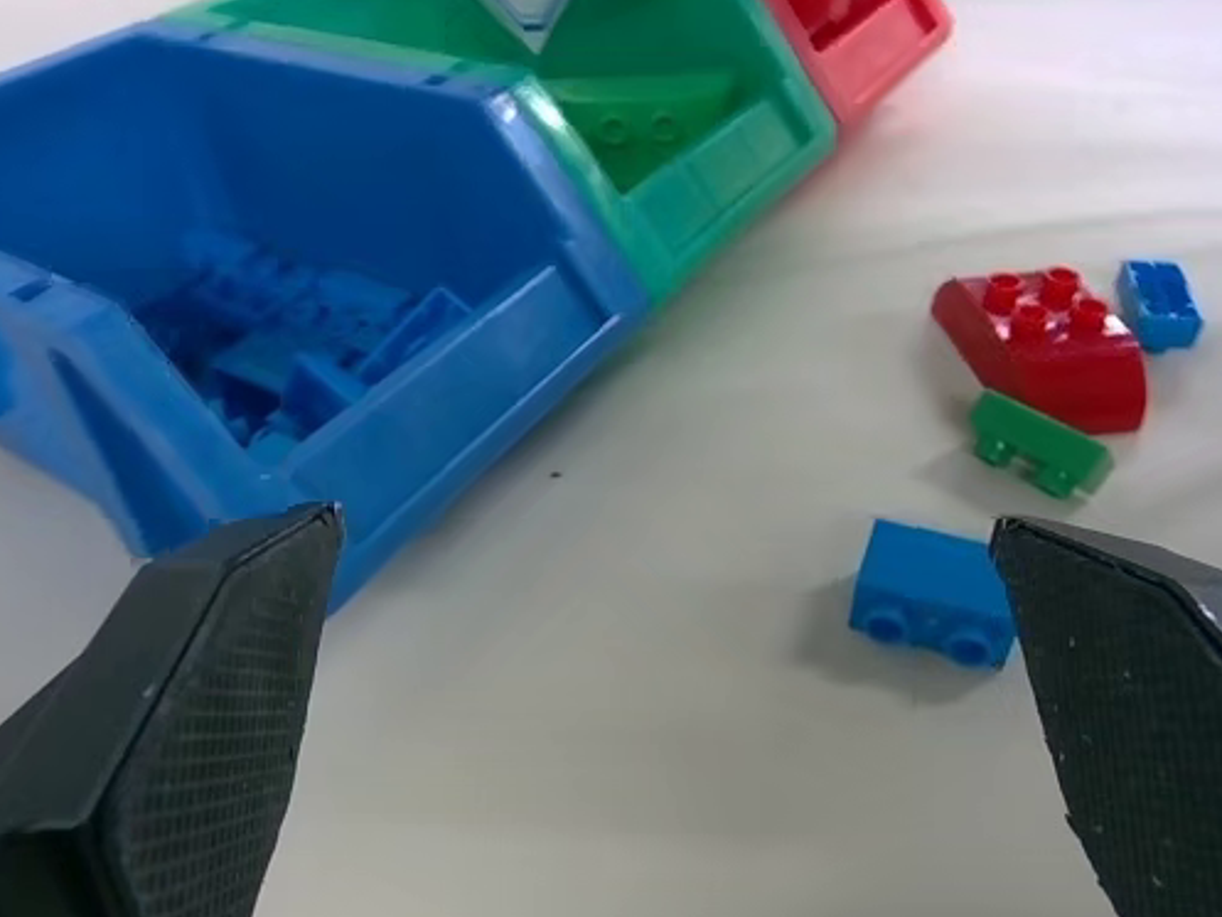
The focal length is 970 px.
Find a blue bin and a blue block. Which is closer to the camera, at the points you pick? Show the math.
Blue bin: pixel (234, 276), depth: about 29.4 cm
Blue block: pixel (928, 588), depth: about 19.4 cm
Comparison: 19.4 < 29.4
Closer to the camera: blue block
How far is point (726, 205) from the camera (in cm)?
28.5
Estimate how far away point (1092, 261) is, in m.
0.308
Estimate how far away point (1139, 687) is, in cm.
7.7
